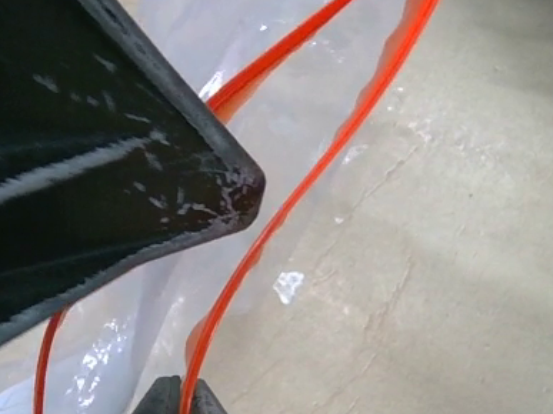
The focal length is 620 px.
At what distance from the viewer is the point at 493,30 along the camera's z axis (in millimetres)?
327

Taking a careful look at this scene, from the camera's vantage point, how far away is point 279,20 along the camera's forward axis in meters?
0.379

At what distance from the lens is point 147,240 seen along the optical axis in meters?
0.104

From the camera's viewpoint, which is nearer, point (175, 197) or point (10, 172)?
point (10, 172)

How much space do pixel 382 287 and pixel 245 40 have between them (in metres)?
0.175

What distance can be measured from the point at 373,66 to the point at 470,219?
102 mm

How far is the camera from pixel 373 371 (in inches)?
11.44

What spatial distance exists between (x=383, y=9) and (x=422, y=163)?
97mm

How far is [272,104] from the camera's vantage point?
0.362 metres

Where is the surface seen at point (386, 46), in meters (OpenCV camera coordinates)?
(0.058, -0.086, 0.351)

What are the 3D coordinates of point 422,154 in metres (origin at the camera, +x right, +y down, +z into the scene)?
(0.070, -0.025, 0.319)

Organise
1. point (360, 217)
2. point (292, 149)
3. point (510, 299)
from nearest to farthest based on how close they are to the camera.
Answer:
point (510, 299), point (360, 217), point (292, 149)

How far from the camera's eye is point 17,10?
0.236 feet

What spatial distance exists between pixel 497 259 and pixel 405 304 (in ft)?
0.147

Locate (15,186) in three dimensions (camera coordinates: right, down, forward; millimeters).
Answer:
(-36, -3, 81)

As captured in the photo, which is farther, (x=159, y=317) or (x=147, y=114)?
(x=159, y=317)

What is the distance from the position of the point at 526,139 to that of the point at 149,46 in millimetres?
255

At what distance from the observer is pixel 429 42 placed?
1.112ft

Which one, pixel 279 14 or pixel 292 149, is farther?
pixel 279 14

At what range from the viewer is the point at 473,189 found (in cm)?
30.4

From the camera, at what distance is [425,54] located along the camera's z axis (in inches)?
13.27

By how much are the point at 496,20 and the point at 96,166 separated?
28.7 centimetres

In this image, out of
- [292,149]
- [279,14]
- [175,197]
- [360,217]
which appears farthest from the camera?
[279,14]
